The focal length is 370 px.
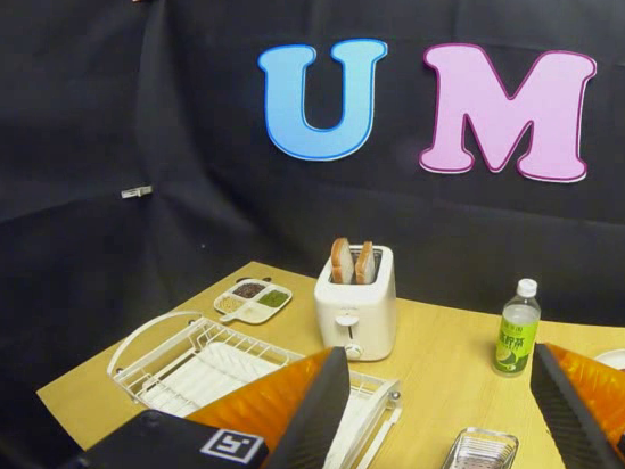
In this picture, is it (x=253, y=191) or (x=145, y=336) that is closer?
(x=145, y=336)

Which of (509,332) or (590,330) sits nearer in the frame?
(509,332)

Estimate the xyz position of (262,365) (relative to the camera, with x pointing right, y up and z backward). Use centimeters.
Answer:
(-10.3, -25.9, -61.8)

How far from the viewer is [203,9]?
85.1cm

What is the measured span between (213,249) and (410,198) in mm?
669

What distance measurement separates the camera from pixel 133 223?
1076 millimetres

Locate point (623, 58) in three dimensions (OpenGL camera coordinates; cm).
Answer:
(55.5, 38.9, -44.3)

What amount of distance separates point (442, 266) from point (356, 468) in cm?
55.2

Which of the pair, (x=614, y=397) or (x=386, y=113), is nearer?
(x=614, y=397)

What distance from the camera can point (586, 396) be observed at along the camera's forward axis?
8.2 cm

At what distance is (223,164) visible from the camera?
0.999m

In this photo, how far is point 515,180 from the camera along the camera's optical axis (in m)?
0.649

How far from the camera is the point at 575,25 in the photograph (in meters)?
0.464

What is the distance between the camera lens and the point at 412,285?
0.860 metres

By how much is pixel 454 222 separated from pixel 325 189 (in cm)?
31.0

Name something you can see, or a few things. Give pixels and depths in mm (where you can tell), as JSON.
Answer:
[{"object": "bottle", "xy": [518, 328], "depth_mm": 465}, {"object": "toaster", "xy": [356, 303], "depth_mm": 559}, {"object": "white rack", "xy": [188, 362], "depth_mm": 636}, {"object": "small clear basket", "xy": [477, 465]}, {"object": "small dish tray", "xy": [254, 299], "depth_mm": 828}]

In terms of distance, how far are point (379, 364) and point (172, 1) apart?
1.250 meters

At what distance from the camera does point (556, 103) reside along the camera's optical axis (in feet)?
1.798
